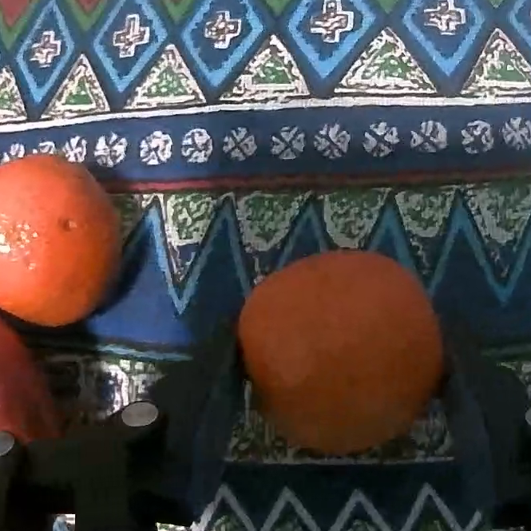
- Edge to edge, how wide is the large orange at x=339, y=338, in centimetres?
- 4.0 cm
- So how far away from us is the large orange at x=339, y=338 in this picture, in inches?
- 3.6 in
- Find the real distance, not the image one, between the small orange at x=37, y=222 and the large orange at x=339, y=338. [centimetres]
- 7.6 cm
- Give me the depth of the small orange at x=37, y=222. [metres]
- 0.103 m
